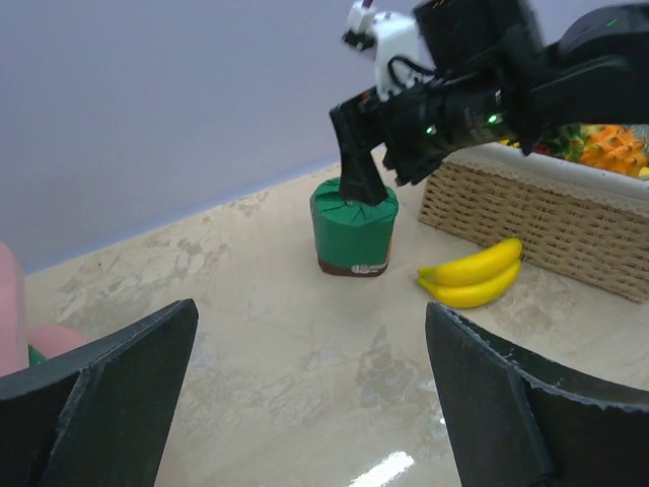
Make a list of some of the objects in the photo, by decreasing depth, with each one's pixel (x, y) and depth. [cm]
1. yellow banana: [476, 295]; 53.8 cm
2. green cylindrical container: [352, 238]; 53.7 cm
3. brown wicker basket: [605, 247]; 53.5 cm
4. yellow banana: [478, 268]; 53.2 cm
5. pink plastic object: [51, 341]; 48.7 cm
6. orange pineapple: [616, 148]; 47.6 cm
7. pink plastic object: [13, 339]; 30.5 cm

